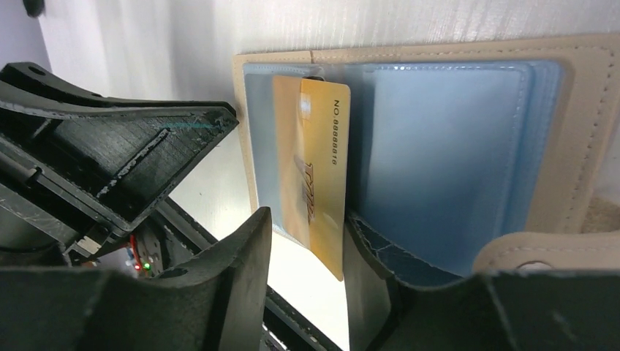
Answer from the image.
Input: In cm, what are the coordinates of the yellow card in a camera-aligned frame (x right, y down, z forward) whose origin is the gripper's fingertip point?
Output: (0.3, -4.7, -2.1)
